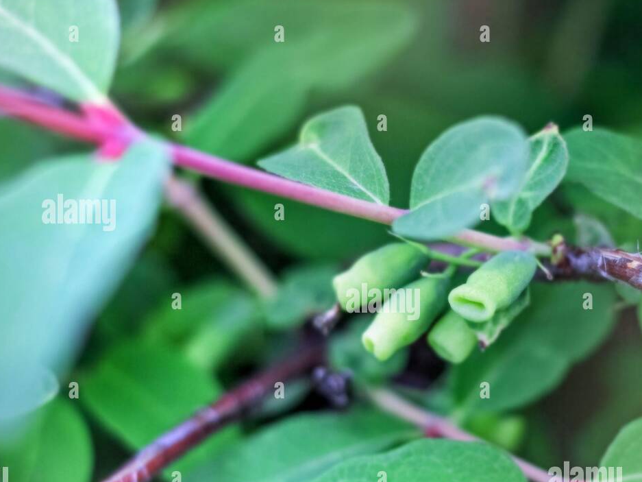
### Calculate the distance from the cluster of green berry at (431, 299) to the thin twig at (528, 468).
2.7 centimetres

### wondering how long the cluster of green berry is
1.7 centimetres

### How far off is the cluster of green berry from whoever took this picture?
12.2 centimetres

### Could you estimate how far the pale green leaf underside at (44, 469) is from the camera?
15.0 centimetres

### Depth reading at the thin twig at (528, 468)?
13.9 centimetres

